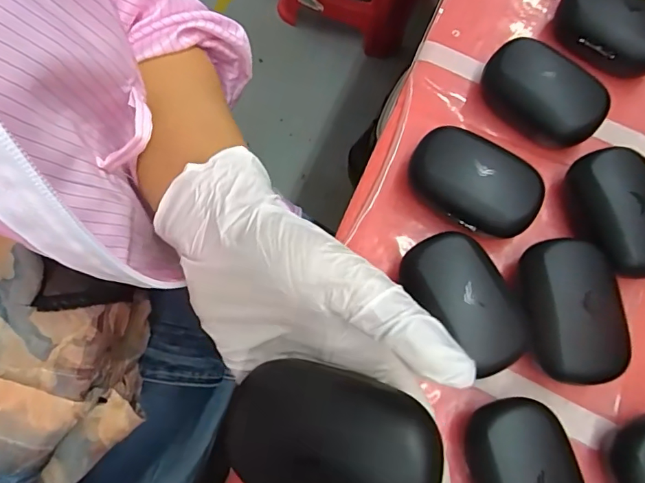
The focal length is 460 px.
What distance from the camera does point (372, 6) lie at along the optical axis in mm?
1200

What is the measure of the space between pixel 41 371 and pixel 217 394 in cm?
22.8

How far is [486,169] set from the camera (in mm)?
290

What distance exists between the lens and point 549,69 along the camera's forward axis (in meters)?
0.314

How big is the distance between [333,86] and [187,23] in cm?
116.7

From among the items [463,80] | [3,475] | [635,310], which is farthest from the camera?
[463,80]

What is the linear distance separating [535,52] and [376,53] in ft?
3.338

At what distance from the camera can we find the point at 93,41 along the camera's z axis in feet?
0.602

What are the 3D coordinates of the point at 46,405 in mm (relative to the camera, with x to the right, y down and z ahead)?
(-114, 68, 191)

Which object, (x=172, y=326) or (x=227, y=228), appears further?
(x=172, y=326)

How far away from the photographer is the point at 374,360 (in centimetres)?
19.6

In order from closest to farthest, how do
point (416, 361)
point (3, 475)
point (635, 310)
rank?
point (416, 361)
point (3, 475)
point (635, 310)

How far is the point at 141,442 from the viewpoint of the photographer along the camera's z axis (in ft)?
1.171

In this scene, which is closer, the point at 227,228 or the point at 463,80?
the point at 227,228

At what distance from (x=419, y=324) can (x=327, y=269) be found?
38mm

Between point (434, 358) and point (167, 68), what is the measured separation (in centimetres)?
20.7

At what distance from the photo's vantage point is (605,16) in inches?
13.21

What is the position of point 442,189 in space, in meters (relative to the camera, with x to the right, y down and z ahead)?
(0.076, -0.033, 0.295)

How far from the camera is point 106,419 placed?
246mm

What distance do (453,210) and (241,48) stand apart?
17.2 cm

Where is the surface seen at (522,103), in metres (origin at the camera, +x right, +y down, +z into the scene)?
(0.139, -0.096, 0.324)

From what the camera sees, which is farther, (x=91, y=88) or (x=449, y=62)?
(x=449, y=62)

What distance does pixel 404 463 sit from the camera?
16.8 cm
